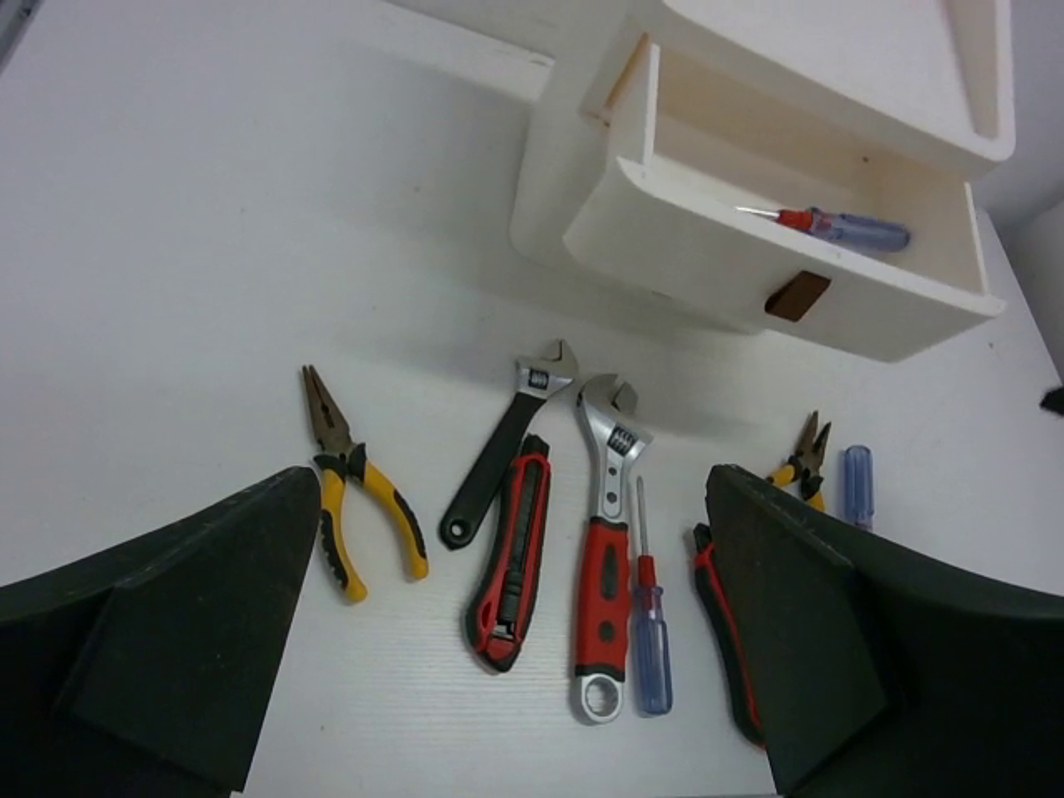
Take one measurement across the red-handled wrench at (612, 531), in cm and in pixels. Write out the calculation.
Physical span ≈ 25.3 cm
Opposite edges: (610, 720), (614, 375)
Span in the image = √((614 - 610)² + (720 - 375)²) = 345 px
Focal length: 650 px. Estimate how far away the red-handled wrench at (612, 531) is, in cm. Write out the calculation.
Distance = focal length · physical span / span in the image = 650 · 25.3 / 345 = 47.7 cm
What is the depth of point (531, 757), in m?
0.385
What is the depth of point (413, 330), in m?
0.487
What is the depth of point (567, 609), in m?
0.434
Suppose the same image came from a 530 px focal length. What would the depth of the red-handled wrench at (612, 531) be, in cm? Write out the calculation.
Distance = focal length · physical span / span in the image = 530 · 25.3 / 345 = 38.9 cm
